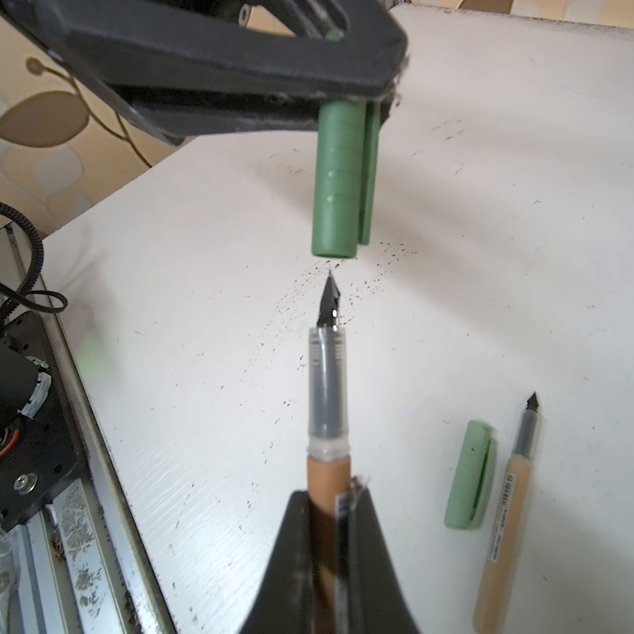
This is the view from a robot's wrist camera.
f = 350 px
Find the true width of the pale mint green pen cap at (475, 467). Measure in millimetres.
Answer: 21
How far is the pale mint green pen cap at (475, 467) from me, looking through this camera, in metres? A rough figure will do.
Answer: 0.20
